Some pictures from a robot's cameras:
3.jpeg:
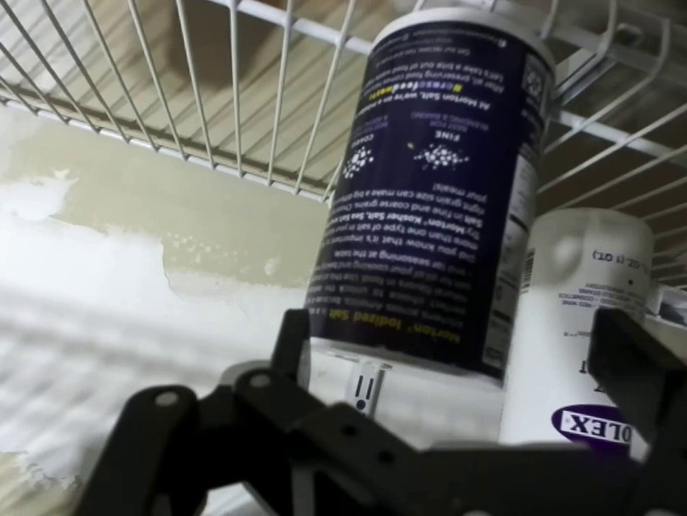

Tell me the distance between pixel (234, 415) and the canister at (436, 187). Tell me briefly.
About 0.11 m apart.
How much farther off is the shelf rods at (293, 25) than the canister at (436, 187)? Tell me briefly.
Roughly 0.05 m farther from the camera.
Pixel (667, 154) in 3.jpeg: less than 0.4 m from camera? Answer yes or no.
Yes.
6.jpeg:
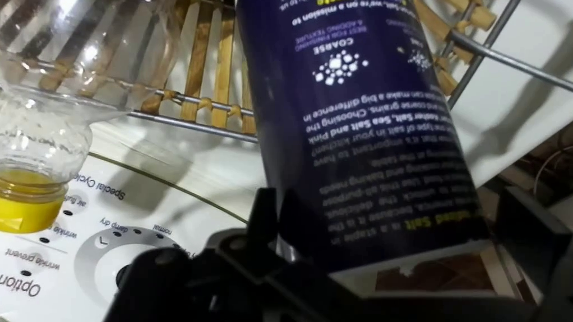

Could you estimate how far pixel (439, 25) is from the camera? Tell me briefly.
0.20 m from the camera.
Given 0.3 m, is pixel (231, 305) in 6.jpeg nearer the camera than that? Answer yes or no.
Yes.
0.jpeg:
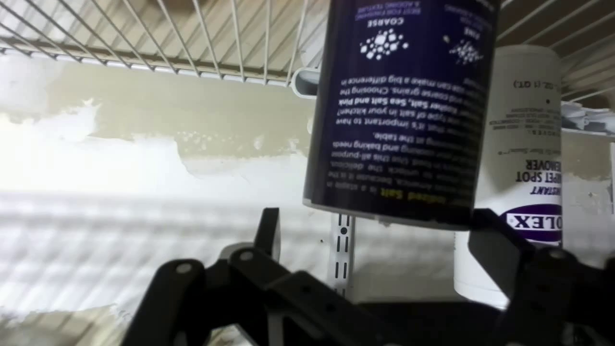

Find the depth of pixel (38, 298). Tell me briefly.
About 0.40 m from the camera.
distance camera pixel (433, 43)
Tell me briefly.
Depth: 0.13 m.
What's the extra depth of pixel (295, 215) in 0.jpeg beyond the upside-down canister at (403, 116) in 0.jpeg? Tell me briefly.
Looks like 0.31 m.
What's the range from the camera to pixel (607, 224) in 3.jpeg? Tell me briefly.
Somewhere near 0.33 m.
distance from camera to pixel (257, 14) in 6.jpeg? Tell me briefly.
Estimated at 0.16 m.
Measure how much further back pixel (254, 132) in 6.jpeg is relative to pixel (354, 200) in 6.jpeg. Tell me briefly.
Just about 0.10 m.
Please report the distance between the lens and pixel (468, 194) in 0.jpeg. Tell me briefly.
About 0.14 m.
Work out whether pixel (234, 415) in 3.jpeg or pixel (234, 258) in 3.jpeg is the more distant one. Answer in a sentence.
Pixel (234, 258) in 3.jpeg sits farther back.
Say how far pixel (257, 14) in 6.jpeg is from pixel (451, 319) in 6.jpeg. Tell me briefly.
Just about 0.13 m.
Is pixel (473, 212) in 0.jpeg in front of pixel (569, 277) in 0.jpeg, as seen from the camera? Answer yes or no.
No.
